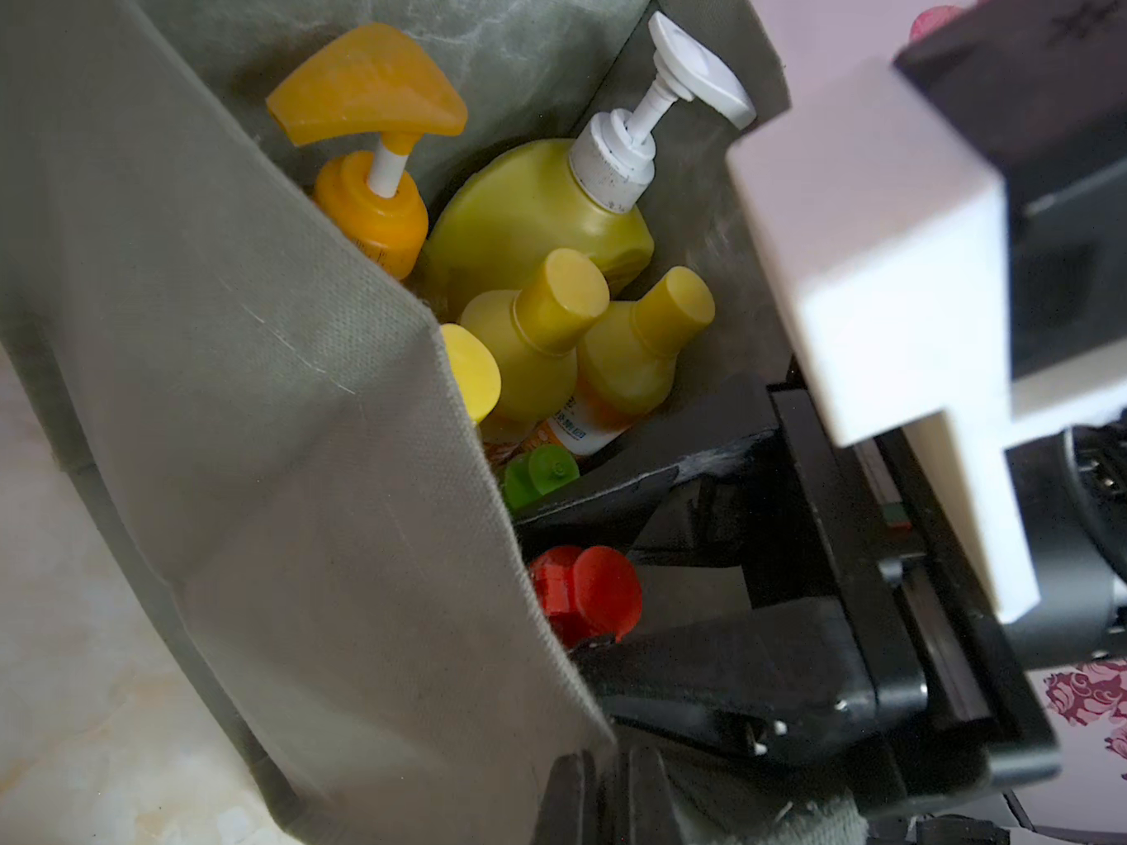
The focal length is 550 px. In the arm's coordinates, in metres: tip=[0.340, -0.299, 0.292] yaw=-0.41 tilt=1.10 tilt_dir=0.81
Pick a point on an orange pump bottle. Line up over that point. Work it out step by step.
Orange pump bottle: at (371, 205)
Spot straight below the gripper: (312, 808)
Offset right in the picture ~ -0.057 m (measured in the arm's xy plane; from this camera angle, the point appears right of the landing spot)
Offset up in the picture ~ 0.156 m
Picture right, in the arm's axes = (cos(yaw), sin(yaw)) = (cos(-0.41), sin(-0.41)) = (0.917, -0.399)
Picture up, in the arm's axes = (-sin(yaw), cos(yaw)) = (0.399, 0.917)
Move = offset right * picture right + offset up * picture up = -0.057 * (0.917, -0.399) + 0.156 * (0.399, 0.917) = (0.010, 0.166) m
Target = tip + move = (0.340, -0.299) + (0.010, 0.166) = (0.350, -0.133) m
Length of the move = sqrt(0.010**2 + 0.166**2) = 0.166 m
Lined up before the move (within 0.02 m)? 0.166 >= 0.02, so no
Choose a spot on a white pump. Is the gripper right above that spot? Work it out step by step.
White pump: at (533, 225)
Spot straight below the gripper: (312, 808)
Offset right in the picture ~ 0.008 m
Offset up in the picture ~ 0.215 m
Picture right, in the arm's axes = (cos(yaw), sin(yaw)) = (cos(-0.41), sin(-0.41)) = (0.917, -0.399)
Picture up, in the arm's axes = (-sin(yaw), cos(yaw)) = (0.399, 0.917)
Move = offset right * picture right + offset up * picture up = 0.008 * (0.917, -0.399) + 0.215 * (0.399, 0.917) = (0.093, 0.194) m
Target = tip + move = (0.340, -0.299) + (0.093, 0.194) = (0.433, -0.105) m
Length of the move = sqrt(0.093**2 + 0.194**2) = 0.215 m
Lined up (within 0.02 m)? 0.215 >= 0.02, so no
